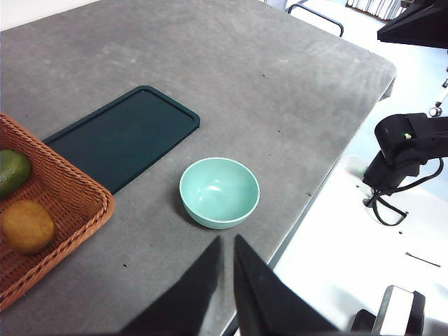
Given the bowl and the basket, return the one farther from the camera. Reply in plain English.
Answer:
Of the bowl and the basket, the one sitting further away is the bowl.
How wide should I open the fingers to get around the bowl? Reply in plain English.
Answer:
For the bowl, the width is 117 millimetres.
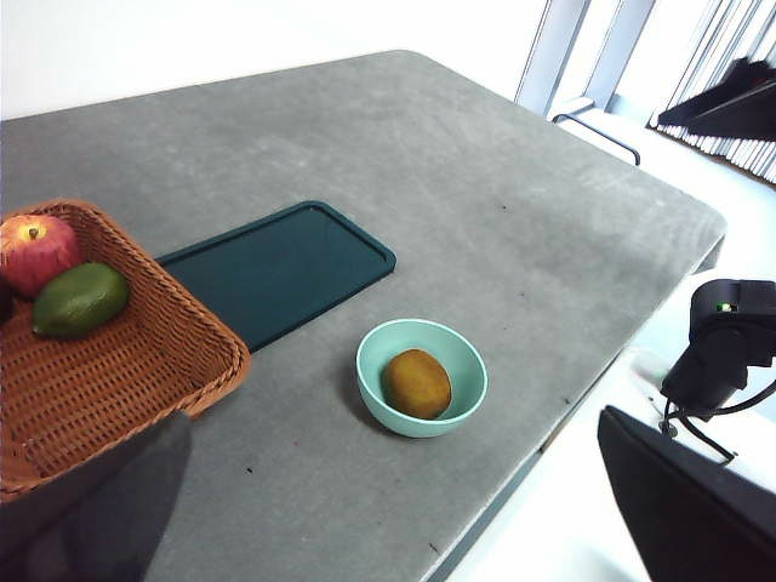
How wide should I open the fingers to get around the brownish-orange fruit @ x=418, y=388? Reply in plain English.
Answer:
For the brownish-orange fruit @ x=418, y=388, the width is 60 millimetres.
